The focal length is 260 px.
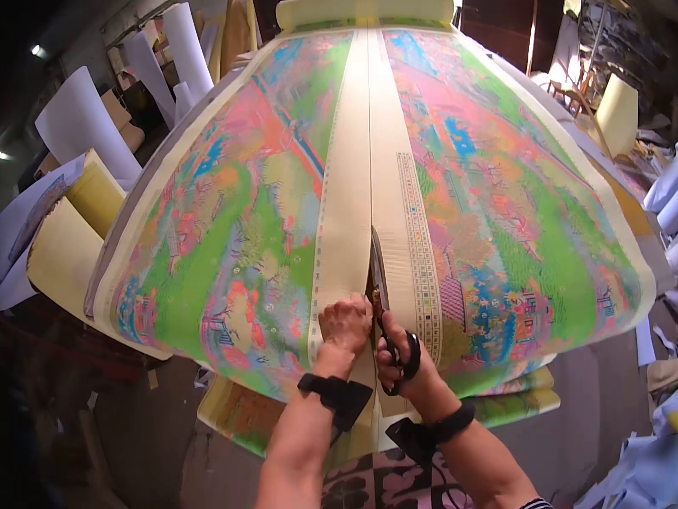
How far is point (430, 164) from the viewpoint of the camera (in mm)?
543

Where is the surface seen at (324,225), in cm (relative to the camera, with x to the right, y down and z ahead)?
(-2.7, -5.3, 48.0)

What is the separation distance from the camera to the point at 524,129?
25.08 inches

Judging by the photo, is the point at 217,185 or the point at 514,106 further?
the point at 514,106

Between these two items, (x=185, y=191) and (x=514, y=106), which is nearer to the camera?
(x=185, y=191)

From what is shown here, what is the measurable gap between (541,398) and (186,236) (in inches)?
51.36

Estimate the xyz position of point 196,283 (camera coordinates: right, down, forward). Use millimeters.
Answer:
(-286, 54, 463)

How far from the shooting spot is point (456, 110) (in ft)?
2.289

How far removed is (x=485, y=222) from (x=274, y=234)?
0.409m

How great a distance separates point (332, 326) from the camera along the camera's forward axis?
1.085 ft

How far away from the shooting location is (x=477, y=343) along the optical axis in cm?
34.2

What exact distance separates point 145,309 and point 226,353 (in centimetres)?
23.5

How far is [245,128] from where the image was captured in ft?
2.516

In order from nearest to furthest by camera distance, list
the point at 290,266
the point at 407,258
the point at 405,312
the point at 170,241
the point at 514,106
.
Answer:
the point at 405,312, the point at 407,258, the point at 290,266, the point at 170,241, the point at 514,106

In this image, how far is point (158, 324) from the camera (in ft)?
1.406

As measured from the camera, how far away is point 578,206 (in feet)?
1.456

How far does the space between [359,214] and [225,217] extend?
30.8 cm

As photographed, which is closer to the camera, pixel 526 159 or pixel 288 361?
pixel 288 361

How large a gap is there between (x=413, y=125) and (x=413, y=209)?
0.331 m

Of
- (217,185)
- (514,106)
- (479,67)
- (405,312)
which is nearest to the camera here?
(405,312)

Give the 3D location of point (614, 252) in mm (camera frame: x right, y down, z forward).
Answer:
(641, -11, 355)

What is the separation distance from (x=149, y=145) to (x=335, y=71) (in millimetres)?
2307

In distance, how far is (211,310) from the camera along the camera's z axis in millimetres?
420
